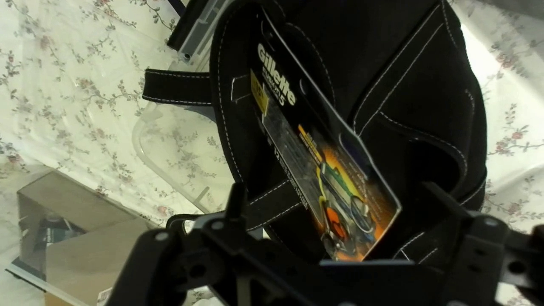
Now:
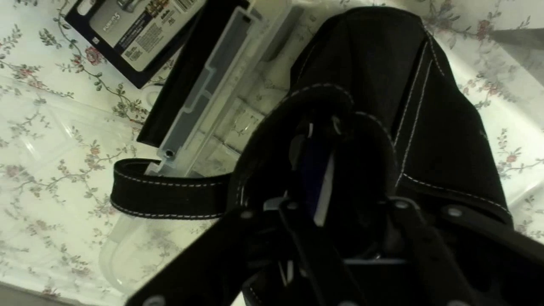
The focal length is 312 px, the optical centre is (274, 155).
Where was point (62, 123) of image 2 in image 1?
[125, 48]
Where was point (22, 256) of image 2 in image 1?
[84, 157]
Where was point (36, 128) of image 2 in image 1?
[105, 50]
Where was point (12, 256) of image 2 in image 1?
[77, 155]
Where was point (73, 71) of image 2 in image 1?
[138, 4]
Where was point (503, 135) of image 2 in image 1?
[512, 110]
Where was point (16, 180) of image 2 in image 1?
[86, 92]
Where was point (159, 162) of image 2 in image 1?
[178, 61]
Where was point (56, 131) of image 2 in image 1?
[120, 54]
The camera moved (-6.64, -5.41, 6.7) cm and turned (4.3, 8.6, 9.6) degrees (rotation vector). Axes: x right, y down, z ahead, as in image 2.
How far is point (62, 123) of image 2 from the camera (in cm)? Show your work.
Match in image 1: (125, 48)
Lens distortion: small
Corrected for the turn = (125, 48) rotated by (-4.3, -8.6, -9.6) degrees = (51, 97)
Parallax in y = 97 − 123 = -26 px
Pixels from centre = 97 − 155 = -58 px
Depth = (focal length × move down − pixels from centre × move ahead) ÷ parallax = (312 × (-5.41) − (-58) × 6.7) ÷ (-26) = (-1687.92 − (-388.6)) ÷ (-26) = -1299.32 ÷ (-26) = 50.0 cm
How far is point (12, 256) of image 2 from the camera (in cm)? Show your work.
Match in image 1: (77, 155)
Lens distortion: small
Corrected for the turn = (77, 155) rotated by (-4.3, -8.6, -9.6) degrees = (8, 221)
Parallax in y = 221 − 256 = -35 px
Pixels from centre = 221 − 155 = 66 px
Depth = (focal length × move down − pixels from centre × move ahead) ÷ parallax = (312 × (-5.41) − 66 × 6.7) ÷ (-35) = (-1687.92 − 442.2) ÷ (-35) = -2130.12 ÷ (-35) = 60.9 cm
